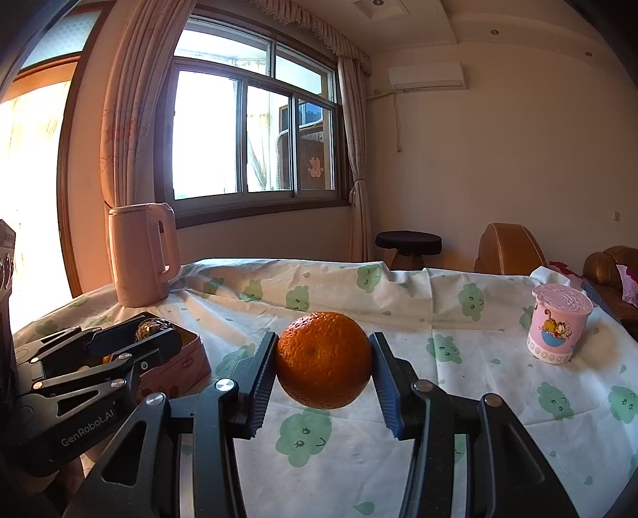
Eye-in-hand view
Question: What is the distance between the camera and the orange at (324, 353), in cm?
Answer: 9.6

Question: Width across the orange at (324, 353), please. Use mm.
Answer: 42

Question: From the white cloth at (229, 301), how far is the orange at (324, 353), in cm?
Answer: 36.3

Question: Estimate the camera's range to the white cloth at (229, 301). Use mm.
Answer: 417

